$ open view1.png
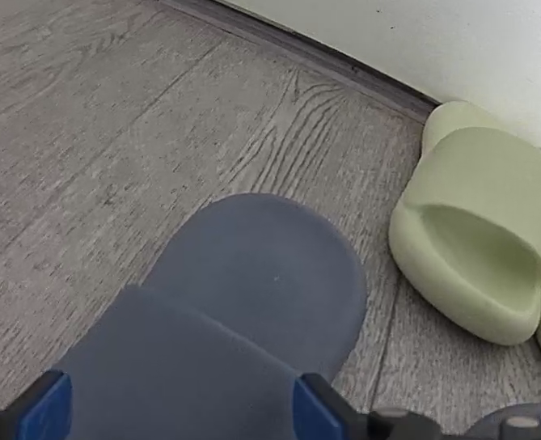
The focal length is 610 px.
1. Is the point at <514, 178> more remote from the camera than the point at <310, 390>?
yes
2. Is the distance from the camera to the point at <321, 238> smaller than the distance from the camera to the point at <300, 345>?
no
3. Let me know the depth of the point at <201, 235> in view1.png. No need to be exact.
0.27 meters
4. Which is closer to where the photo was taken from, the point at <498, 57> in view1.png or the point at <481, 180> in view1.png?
the point at <481, 180> in view1.png
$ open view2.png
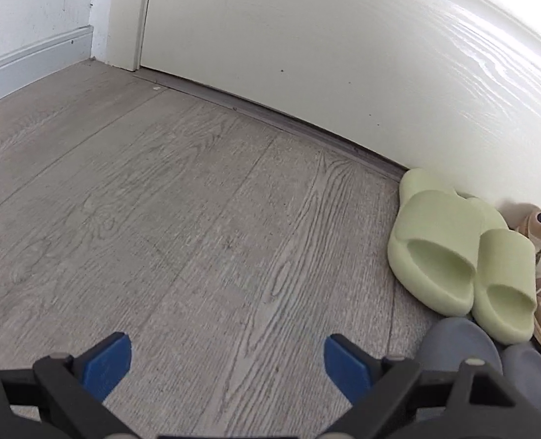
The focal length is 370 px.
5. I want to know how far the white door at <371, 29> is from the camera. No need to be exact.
0.44 meters
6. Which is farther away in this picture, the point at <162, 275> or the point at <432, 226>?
the point at <432, 226>
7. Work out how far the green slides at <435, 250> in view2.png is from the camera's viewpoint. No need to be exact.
0.36 meters
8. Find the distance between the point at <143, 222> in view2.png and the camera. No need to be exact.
0.33 meters
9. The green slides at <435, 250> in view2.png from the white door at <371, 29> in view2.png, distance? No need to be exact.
0.30 meters
